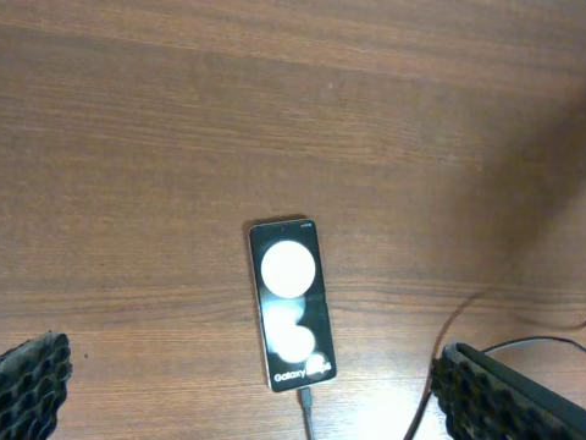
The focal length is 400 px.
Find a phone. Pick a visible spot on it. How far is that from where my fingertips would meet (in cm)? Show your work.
Where the fingertips would meet: at (256, 361), depth ≈ 9.5 cm
Phone: at (282, 240), depth ≈ 40.3 cm
Forward = object depth - fingertip depth = 40.3 - 9.5 = 30.8 cm
Right of the fingertips ≈ 2.3 cm
Down from the fingertips ≈ -1.4 cm
Total distance = sqrt(forward^2 + right^2 + down^2) = sqrt(30.8^2 + 2.3^2 + (-1.4)^2) = 30.9 cm
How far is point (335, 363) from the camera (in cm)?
40.3
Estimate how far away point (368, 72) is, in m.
0.45
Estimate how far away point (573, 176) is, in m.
0.51
